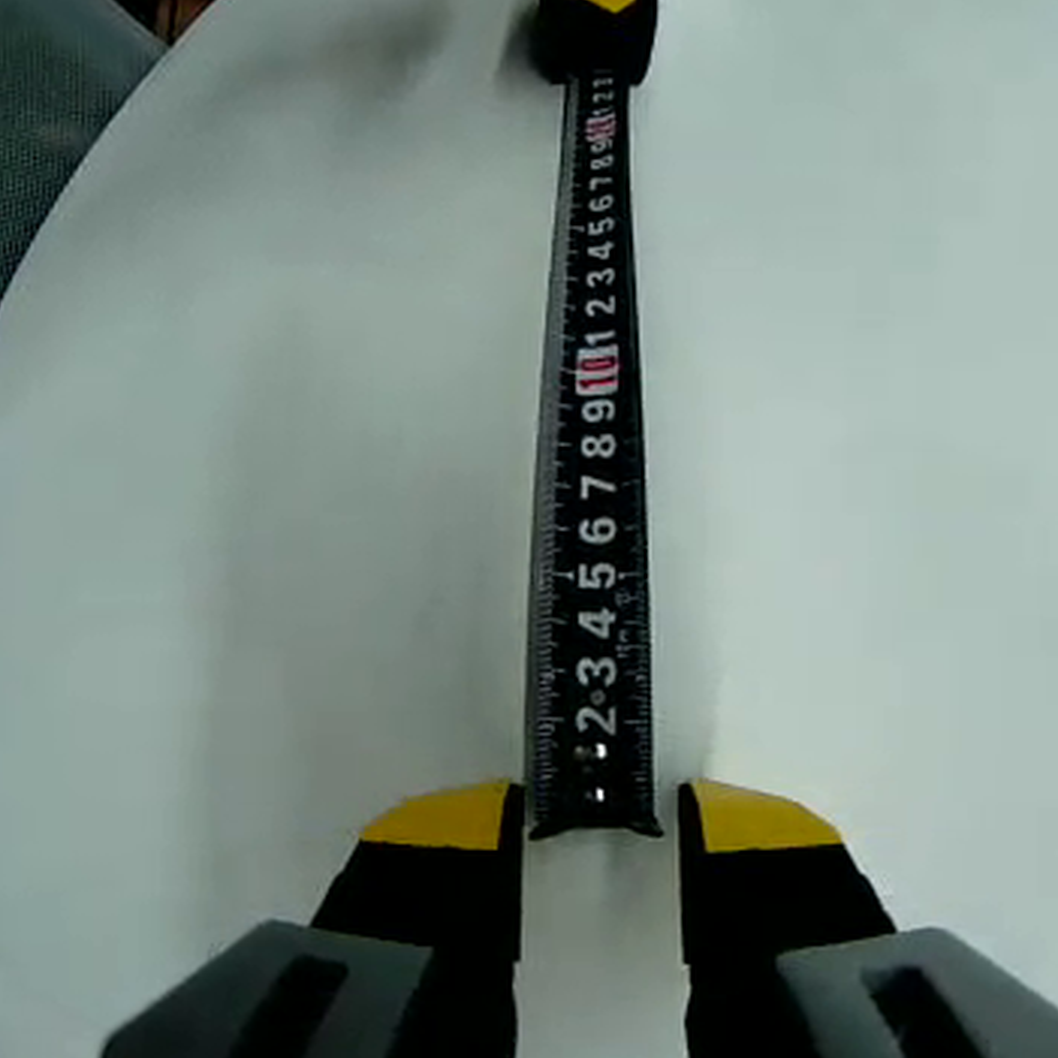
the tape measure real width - 2.3 cm.
